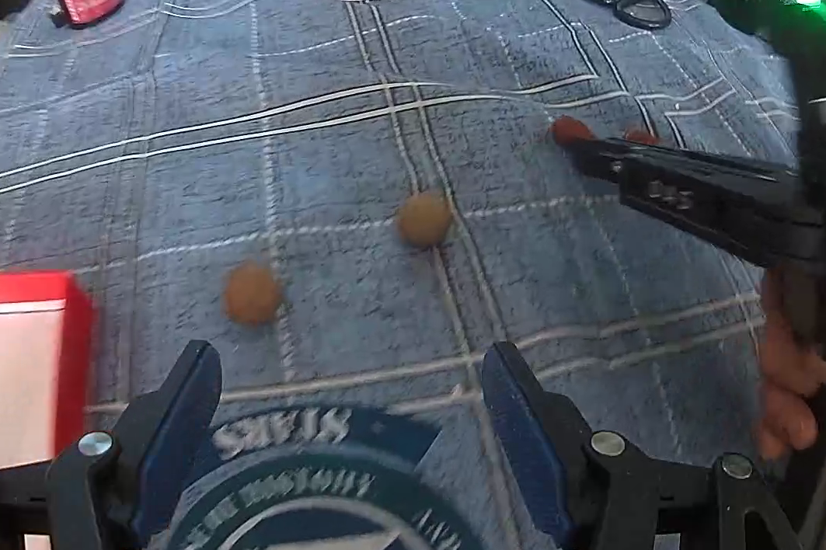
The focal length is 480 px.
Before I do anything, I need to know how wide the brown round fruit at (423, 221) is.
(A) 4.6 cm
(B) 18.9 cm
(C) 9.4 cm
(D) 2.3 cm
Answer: (D) 2.3 cm
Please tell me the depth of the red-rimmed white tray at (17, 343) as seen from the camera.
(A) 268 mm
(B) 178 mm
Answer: (B) 178 mm
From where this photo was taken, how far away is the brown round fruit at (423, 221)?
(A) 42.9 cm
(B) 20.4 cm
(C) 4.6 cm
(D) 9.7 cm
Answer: (B) 20.4 cm
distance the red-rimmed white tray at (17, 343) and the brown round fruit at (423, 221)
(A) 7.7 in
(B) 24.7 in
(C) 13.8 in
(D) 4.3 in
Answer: (A) 7.7 in
